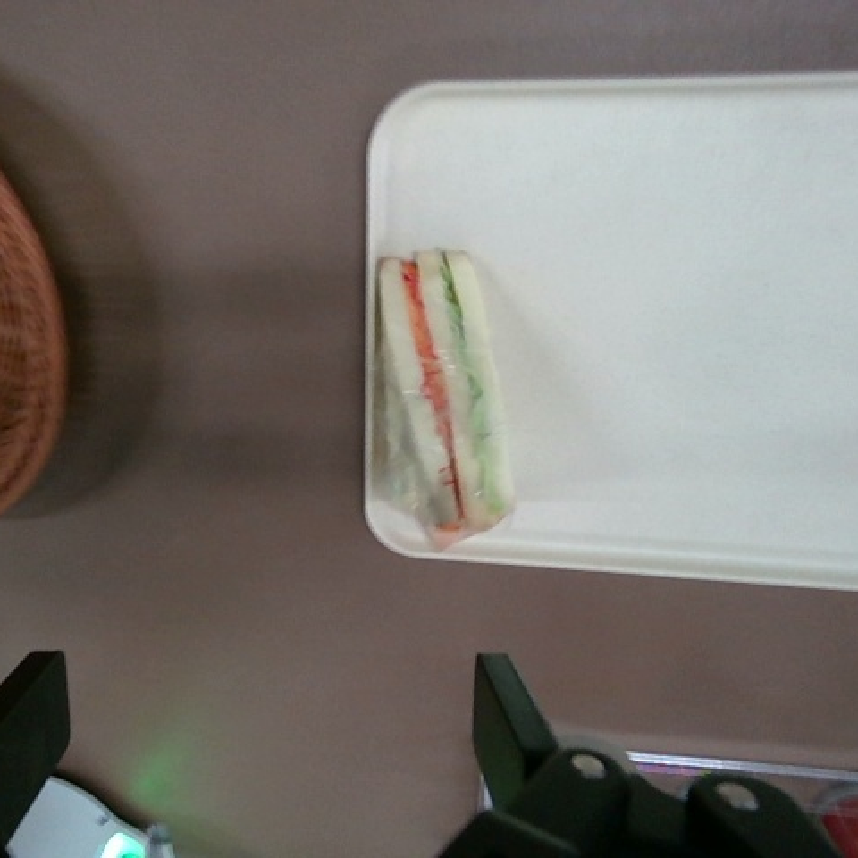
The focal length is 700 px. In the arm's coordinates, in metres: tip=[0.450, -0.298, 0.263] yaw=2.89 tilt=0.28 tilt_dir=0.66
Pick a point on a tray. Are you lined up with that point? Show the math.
Tray: at (678, 242)
Going straight down, the gripper lands at: (381, 363)
Error right in the picture ≈ 0.149 m
Error up in the picture ≈ 0.068 m
Picture right, in the arm's axes = (cos(yaw), sin(yaw)) = (cos(2.89), sin(2.89)) = (-0.969, 0.249)
Picture up, in the arm's axes = (-sin(yaw), cos(yaw)) = (-0.249, -0.969)
Move = error right · picture right + error up · picture up = 0.149 · (-0.969, 0.249) + 0.068 · (-0.249, -0.969) = (-0.161, -0.029) m
Target = tip + move = (0.450, -0.298) + (-0.161, -0.029) = (0.289, -0.327) m
Distance to move = √((-0.161)² + (-0.029)²) = 0.164 m
Lined up (within 0.02 m)? 0.164 ≥ 0.02, so no
